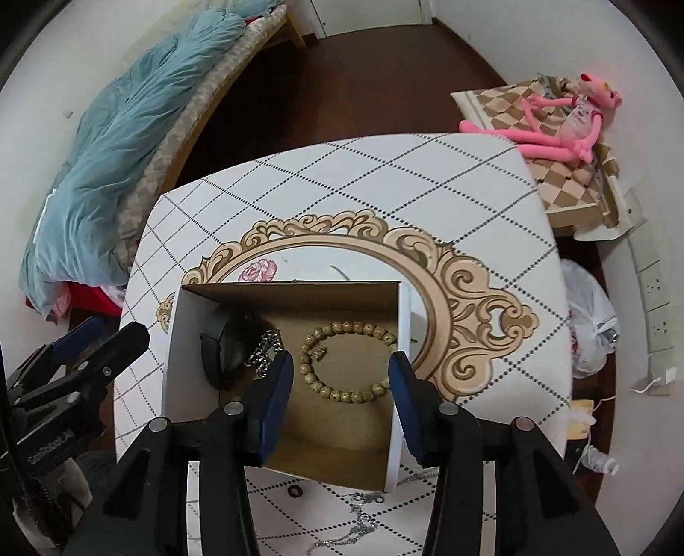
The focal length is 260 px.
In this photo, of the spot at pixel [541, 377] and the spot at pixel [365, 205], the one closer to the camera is the spot at pixel [541, 377].
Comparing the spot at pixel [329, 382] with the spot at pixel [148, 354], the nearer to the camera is the spot at pixel [329, 382].
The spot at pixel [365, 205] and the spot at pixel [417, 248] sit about 67 mm from each other.
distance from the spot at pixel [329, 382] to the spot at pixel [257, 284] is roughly 97 mm
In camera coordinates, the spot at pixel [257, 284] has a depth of 169 mm.
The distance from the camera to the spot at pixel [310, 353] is 215 mm.
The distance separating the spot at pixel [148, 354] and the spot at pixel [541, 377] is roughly 428 mm.
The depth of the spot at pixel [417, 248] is 218 mm.
